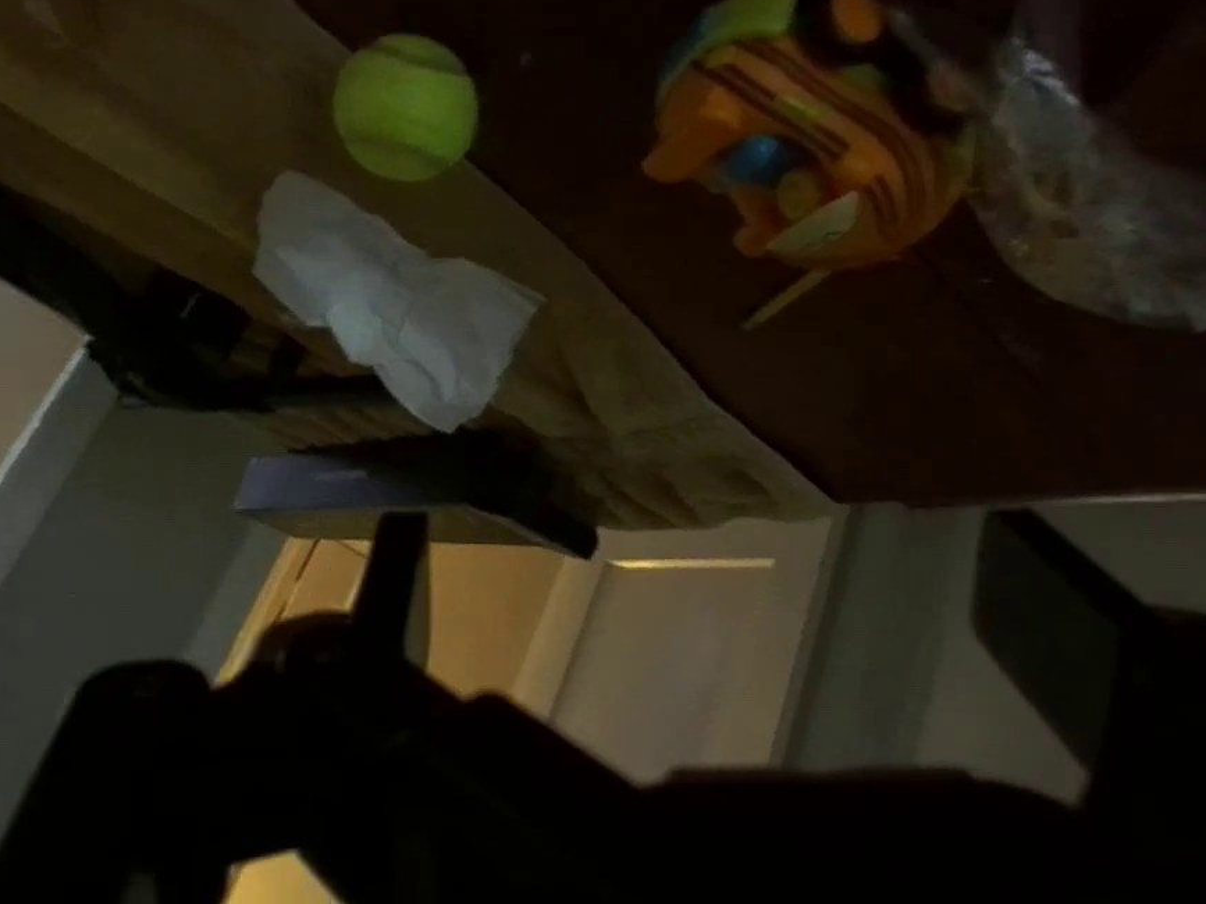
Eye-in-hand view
The yellow-green tennis ball is how far from the camera?
426 mm
In the real world, how wide is the yellow-green tennis ball?
63 mm
How far is the crumpled white tissue @ (398, 299) located from the orange striped toy @ (815, 132)?
297 mm
